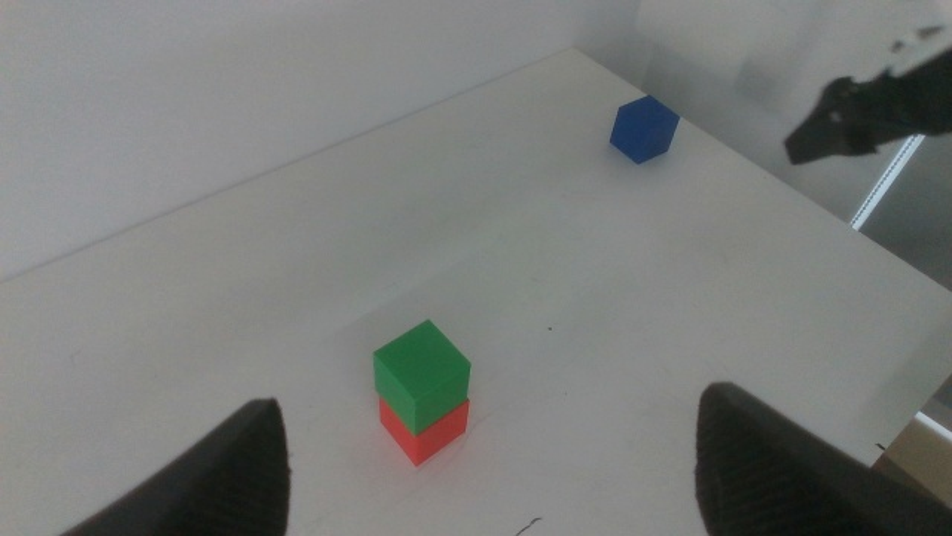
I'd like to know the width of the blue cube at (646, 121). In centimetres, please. 7.5 centimetres
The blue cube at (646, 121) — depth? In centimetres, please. 79.6 centimetres
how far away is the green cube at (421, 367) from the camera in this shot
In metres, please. 0.470 metres
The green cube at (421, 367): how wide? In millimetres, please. 64 millimetres
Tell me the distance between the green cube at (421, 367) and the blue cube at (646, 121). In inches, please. 18.5 inches
